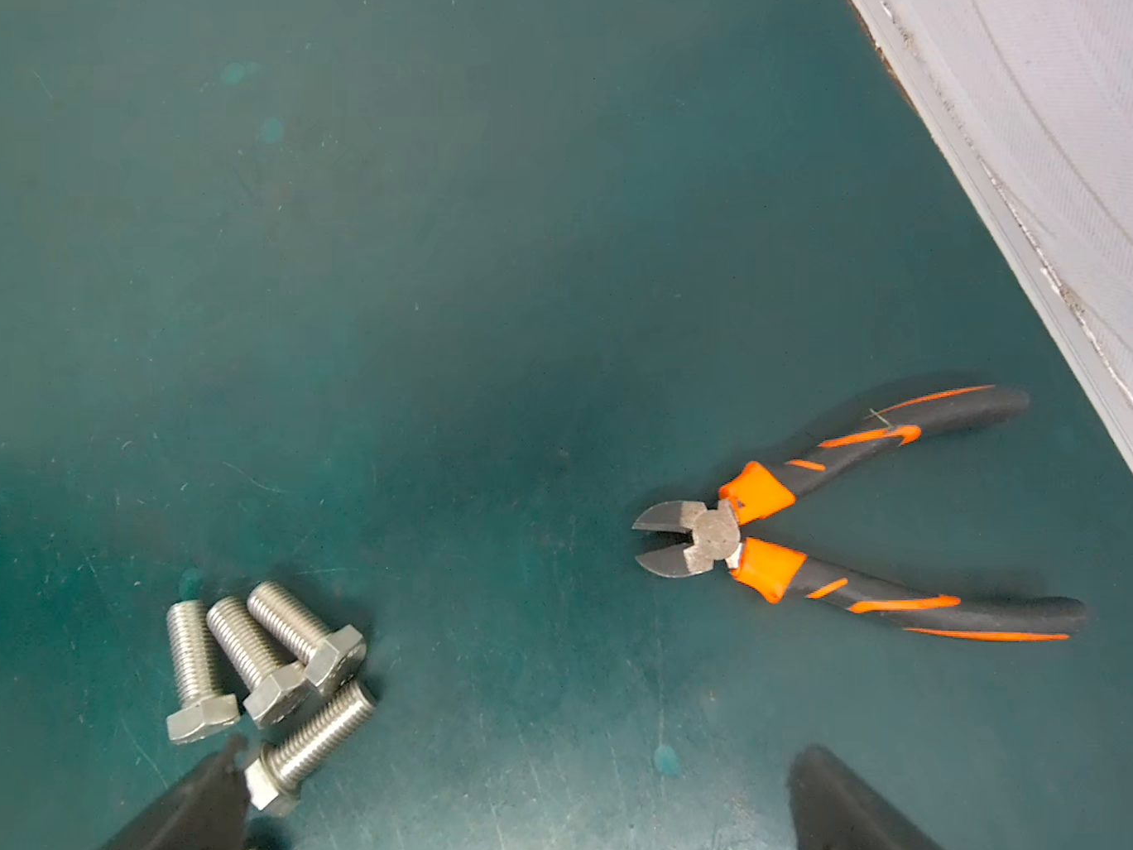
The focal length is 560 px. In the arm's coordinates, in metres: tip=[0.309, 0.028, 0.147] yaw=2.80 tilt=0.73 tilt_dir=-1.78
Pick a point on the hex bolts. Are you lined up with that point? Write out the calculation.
Hex bolts: at (264, 664)
Where the gripper would land if lowered vertically: (548, 687)
Offset right in the picture ≈ -0.112 m
Offset up in the picture ≈ 0.009 m
Picture right, in the arm's axes = (cos(yaw), sin(yaw)) = (cos(2.80), sin(2.80)) = (-0.942, 0.335)
Picture up, in the arm's axes = (-sin(yaw), cos(yaw)) = (-0.335, -0.942)
Move = offset right × picture right + offset up × picture up = -0.112 × (-0.942, 0.335) + 0.009 × (-0.335, -0.942) = (0.102, -0.046) m
Goal = tip + move = (0.309, 0.028) + (0.102, -0.046) = (0.411, -0.018) m
Distance to move = √(0.102² + (-0.046)²) = 0.112 m
Lined up (within 0.02 m)? 0.112 ≥ 0.02, so no
